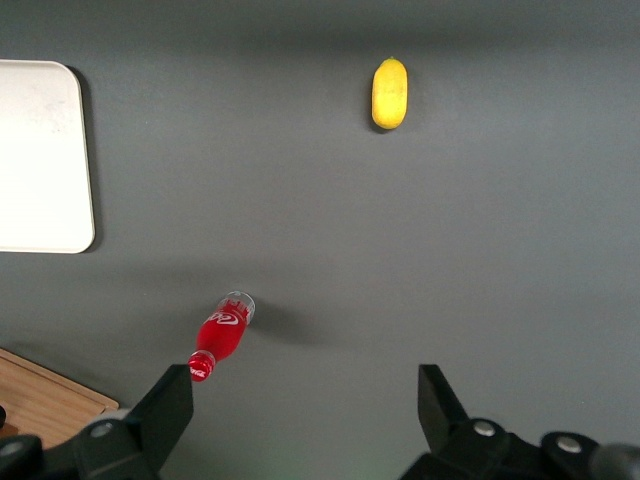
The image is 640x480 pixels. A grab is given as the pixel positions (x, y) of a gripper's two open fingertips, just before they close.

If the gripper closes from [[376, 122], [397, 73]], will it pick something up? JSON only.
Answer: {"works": false, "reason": "too_narrow"}

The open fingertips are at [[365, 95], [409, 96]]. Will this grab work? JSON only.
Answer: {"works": true}

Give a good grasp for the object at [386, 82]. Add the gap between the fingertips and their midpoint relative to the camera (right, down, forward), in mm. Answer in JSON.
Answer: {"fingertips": [[363, 95], [411, 95]], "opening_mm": 63, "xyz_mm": [84, -194, 513]}

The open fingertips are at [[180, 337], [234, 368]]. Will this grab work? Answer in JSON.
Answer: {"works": true}

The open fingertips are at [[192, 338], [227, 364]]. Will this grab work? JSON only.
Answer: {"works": true}

